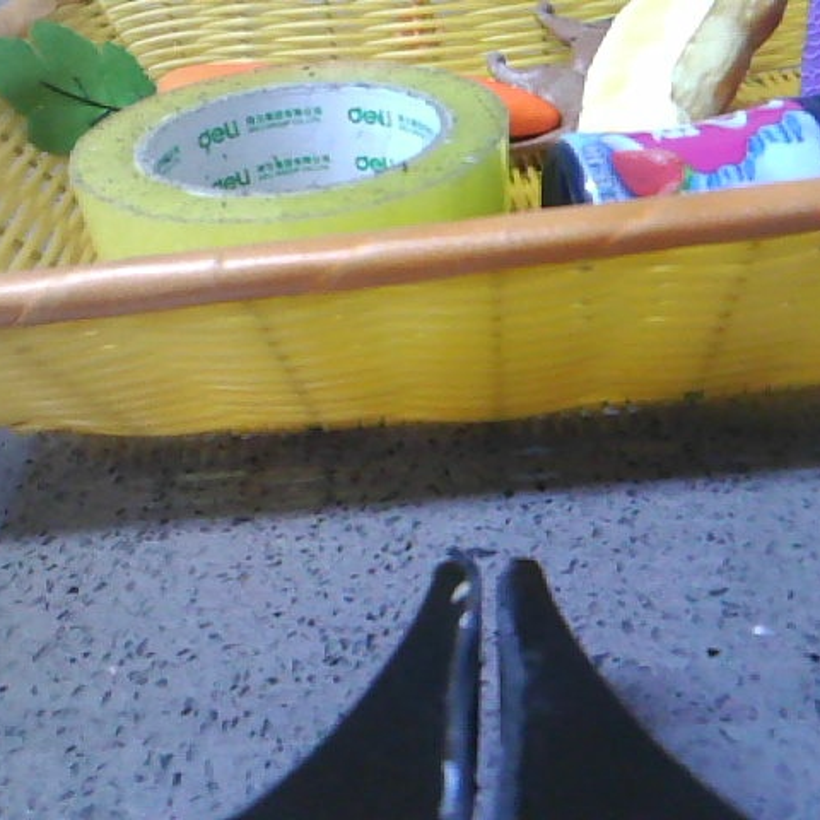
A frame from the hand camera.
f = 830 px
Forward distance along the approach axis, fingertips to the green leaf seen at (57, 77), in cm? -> 21.5
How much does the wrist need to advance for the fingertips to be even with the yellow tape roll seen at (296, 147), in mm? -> 172
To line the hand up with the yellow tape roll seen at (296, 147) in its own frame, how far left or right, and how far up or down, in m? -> 0.055 left, then 0.051 up
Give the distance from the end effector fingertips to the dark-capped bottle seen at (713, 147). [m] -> 0.136
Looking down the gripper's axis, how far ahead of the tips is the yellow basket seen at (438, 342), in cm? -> 6.1
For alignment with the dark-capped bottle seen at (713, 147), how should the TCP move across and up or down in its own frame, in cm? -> 5.7 right, then 5.5 up
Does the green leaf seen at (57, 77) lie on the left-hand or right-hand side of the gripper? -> left
